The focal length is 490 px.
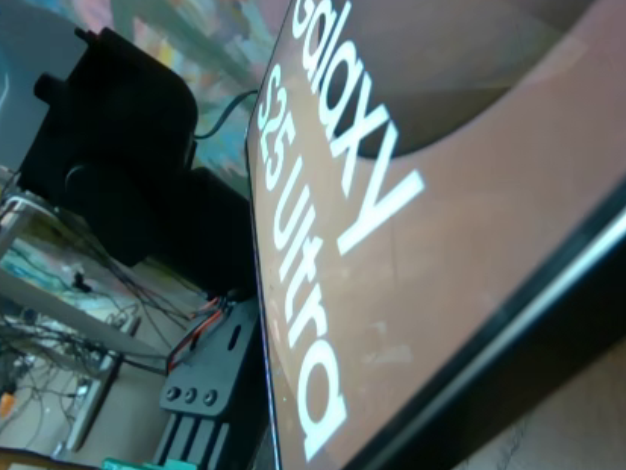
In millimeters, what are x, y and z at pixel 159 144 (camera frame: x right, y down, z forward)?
(-77, -45, 246)

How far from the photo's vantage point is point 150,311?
1.987 m

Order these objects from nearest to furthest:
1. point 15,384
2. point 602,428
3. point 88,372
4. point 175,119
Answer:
point 602,428 < point 175,119 < point 88,372 < point 15,384

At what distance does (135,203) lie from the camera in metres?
0.241

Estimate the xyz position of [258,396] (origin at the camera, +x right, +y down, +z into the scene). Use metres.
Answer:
(-0.030, 0.087, 0.264)

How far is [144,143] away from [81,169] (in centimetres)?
3.4

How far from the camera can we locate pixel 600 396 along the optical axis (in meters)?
0.164

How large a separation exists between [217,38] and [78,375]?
2080 millimetres

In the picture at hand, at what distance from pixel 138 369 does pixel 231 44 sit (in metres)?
1.627

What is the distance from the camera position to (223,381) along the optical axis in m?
0.263

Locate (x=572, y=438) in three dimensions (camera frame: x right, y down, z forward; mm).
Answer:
(87, 69, 163)

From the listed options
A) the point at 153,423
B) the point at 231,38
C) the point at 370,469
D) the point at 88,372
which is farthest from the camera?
the point at 88,372

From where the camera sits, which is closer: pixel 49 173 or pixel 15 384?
pixel 49 173

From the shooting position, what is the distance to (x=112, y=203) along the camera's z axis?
235 mm

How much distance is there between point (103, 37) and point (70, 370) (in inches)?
106.75

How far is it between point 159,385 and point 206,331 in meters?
1.807

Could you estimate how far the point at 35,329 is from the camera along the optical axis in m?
2.280

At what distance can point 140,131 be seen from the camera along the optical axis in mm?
241

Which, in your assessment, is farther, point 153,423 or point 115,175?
point 153,423

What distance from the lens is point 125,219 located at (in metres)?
0.241

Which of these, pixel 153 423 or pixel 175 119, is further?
pixel 153 423

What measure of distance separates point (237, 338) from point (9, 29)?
0.183 meters

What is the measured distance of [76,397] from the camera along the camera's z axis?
232.7 cm
